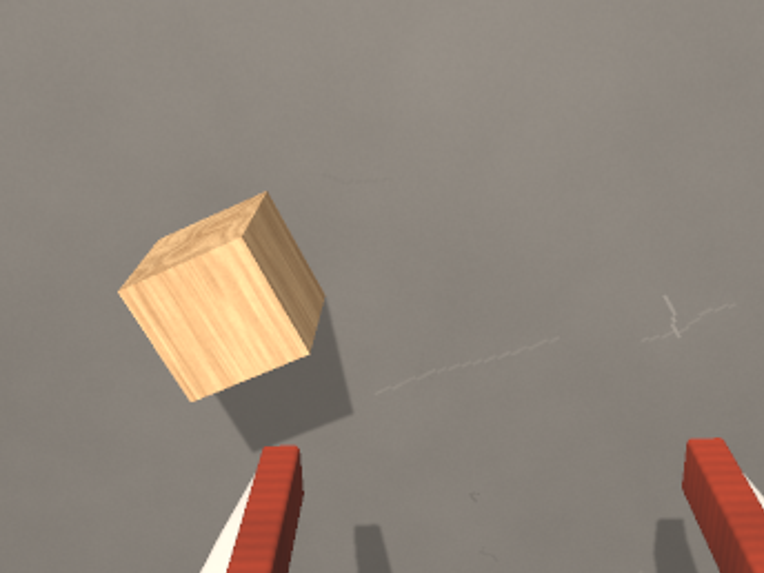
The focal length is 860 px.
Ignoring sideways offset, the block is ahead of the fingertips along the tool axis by 20 mm.
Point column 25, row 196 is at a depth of 169 mm.
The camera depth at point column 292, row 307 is 156 mm.
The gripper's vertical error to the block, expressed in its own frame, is 21 mm up.
